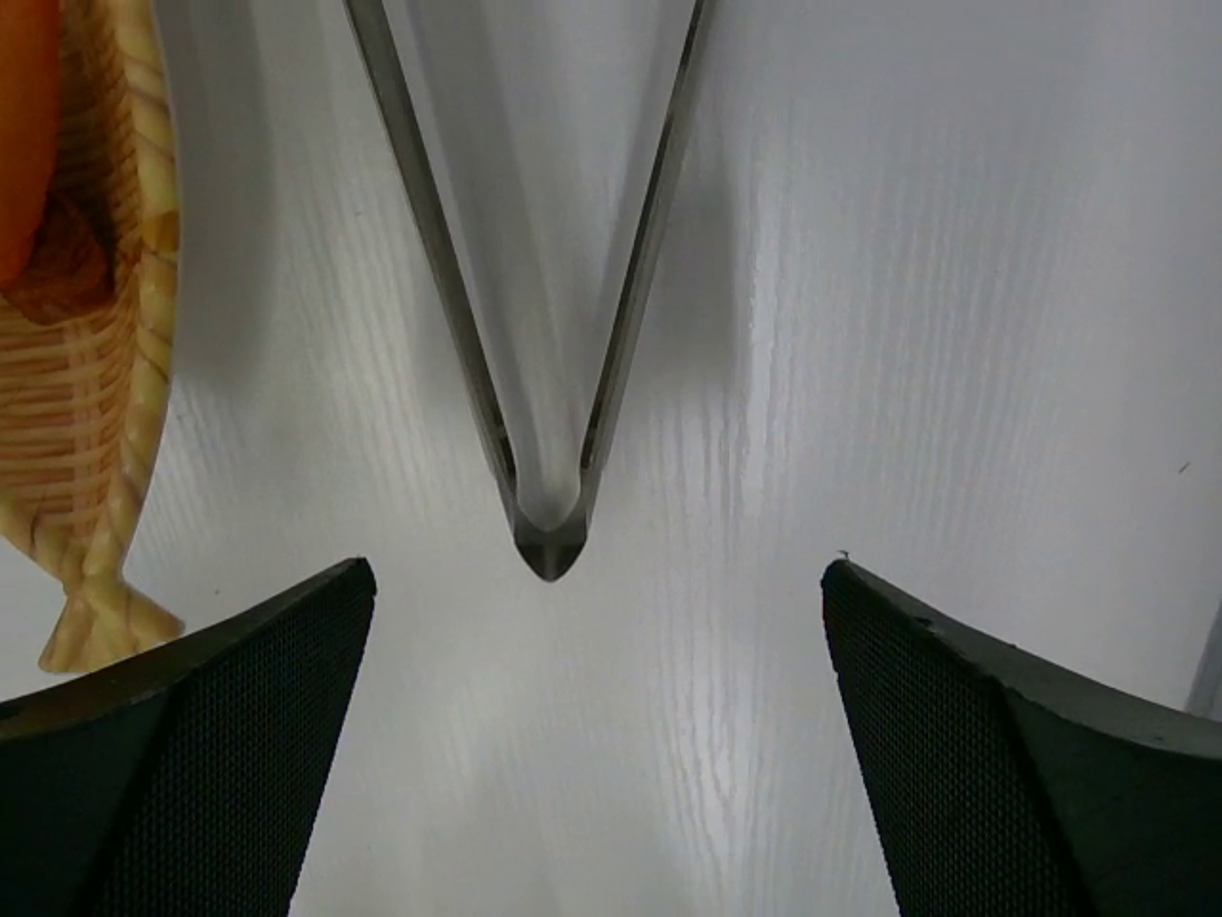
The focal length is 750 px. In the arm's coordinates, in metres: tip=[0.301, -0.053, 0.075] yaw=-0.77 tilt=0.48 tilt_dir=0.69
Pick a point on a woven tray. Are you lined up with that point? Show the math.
Woven tray: pixel (83, 381)
Where the gripper would land: (582, 453)
Offset right in the image ≈ -0.113 m
Offset up in the image ≈ 0.028 m
Image right, in the arm's axes = (cos(yaw), sin(yaw)) = (cos(-0.77), sin(-0.77)) = (0.718, -0.696)
Image up, in the arm's axes = (-sin(yaw), cos(yaw)) = (0.696, 0.718)
Move = offset right * image right + offset up * image up = -0.113 * (0.718, -0.696) + 0.028 * (0.696, 0.718) = (-0.062, 0.099) m
Target = tip + move = (0.301, -0.053) + (-0.062, 0.099) = (0.239, 0.046) m
Distance to move = sqrt((-0.062)^2 + 0.099^2) = 0.117 m
Lined up (within 0.02 m)? 0.117 >= 0.02, so no
